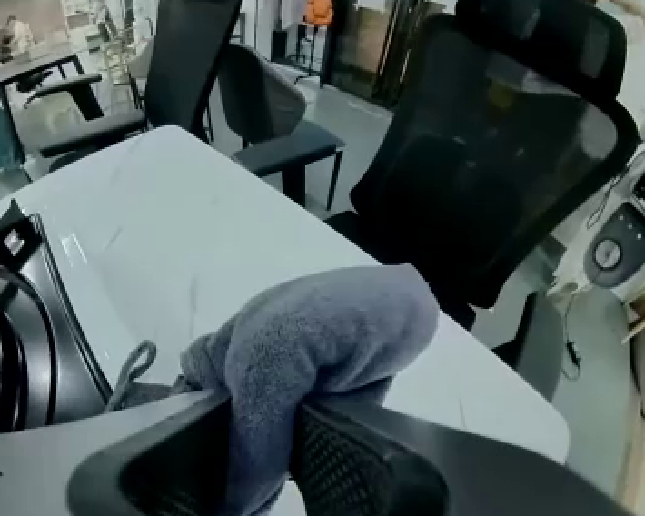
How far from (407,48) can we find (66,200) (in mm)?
3095

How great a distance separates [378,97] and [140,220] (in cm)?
318.6

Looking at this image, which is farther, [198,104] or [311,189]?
[311,189]

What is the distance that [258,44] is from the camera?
297.5cm

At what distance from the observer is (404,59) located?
240.5cm

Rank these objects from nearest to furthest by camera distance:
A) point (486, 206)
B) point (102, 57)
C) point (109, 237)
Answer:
1. point (109, 237)
2. point (486, 206)
3. point (102, 57)

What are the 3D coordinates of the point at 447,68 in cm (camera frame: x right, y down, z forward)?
(28.6, -40.3, 52.0)

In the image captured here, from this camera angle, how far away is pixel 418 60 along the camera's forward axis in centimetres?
55.4

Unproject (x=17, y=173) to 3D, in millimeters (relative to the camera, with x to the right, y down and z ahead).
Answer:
(-2231, -664, 1226)

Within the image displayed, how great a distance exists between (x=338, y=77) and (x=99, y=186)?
339.8 centimetres

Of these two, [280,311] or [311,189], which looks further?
[311,189]

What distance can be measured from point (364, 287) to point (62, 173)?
1.501 ft

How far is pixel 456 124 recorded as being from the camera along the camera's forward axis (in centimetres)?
56.1

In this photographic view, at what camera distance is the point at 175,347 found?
7.55 inches

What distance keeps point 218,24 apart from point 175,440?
0.785 meters

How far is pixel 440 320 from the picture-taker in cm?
25.9

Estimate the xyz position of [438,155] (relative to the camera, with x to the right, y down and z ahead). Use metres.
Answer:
(0.275, -0.234, 0.614)

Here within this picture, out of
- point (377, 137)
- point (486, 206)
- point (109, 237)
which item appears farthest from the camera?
point (377, 137)

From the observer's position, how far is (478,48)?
466 millimetres

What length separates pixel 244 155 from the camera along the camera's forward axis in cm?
48.4

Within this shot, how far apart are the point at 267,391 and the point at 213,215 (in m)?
0.248

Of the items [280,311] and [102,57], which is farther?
[102,57]

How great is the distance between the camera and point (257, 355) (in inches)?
3.36
